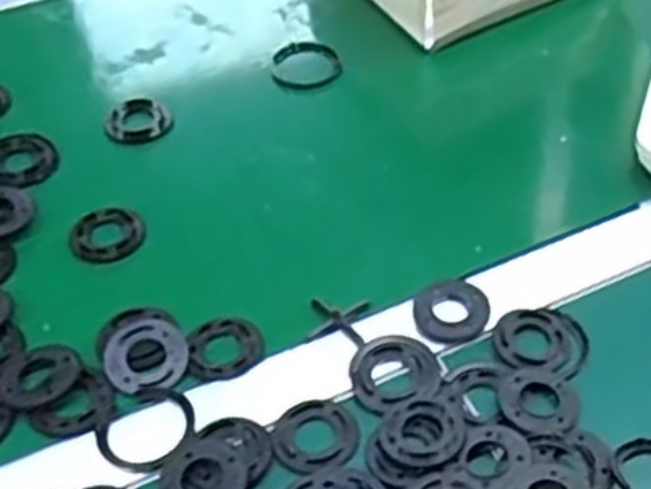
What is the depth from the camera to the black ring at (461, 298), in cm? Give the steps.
Edge pixels: (412, 311), (490, 311)
Physical size parallel to the image plane ~ 4.5 cm
Apparent size = 490 - 412 = 78 px
Focal length ~ 980 px
Distance from the camera = focal length * physical size / apparent size = 980 * 4.5 / 78 = 56.5 cm
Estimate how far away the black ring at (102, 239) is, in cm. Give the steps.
Edge pixels: (68, 235), (146, 235)
Physical size parallel to the image plane ~ 4.8 cm
Apparent size = 146 - 68 = 78 px
Distance from the camera = focal length * physical size / apparent size = 980 * 4.8 / 78 = 60.3 cm
